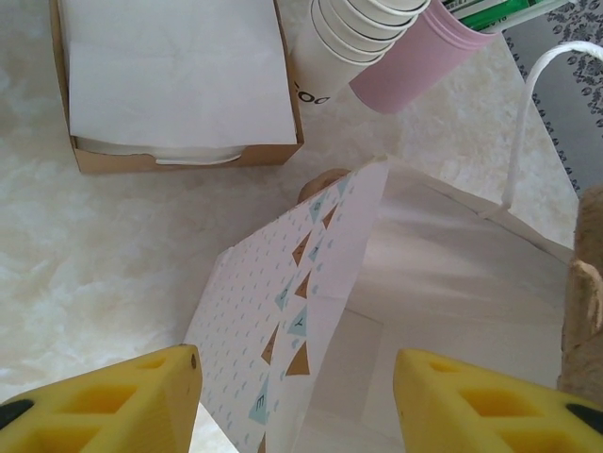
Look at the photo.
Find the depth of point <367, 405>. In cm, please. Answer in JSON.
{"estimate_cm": 39.3}
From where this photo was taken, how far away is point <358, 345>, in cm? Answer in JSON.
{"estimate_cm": 40.2}
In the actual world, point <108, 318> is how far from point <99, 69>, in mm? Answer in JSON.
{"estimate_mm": 213}
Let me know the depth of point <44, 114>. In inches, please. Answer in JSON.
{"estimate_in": 13.3}
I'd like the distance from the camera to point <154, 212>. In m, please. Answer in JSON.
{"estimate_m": 0.358}
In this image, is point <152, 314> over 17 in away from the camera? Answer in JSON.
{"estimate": false}
